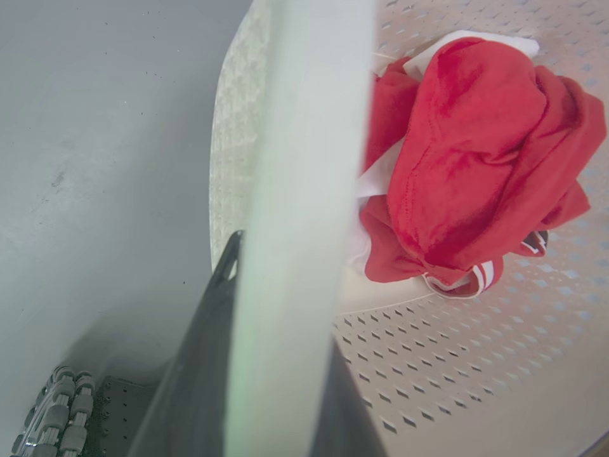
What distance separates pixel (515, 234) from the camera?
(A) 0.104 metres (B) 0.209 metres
(B)
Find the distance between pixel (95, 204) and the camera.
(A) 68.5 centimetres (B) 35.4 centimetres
(B)
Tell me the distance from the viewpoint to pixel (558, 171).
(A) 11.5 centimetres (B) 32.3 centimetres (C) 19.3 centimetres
(C)
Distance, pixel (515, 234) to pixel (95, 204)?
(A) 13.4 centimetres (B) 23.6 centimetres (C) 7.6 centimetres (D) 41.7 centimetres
(D)
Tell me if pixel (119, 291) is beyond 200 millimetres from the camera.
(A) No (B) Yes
(B)
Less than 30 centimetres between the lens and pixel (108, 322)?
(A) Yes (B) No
(B)
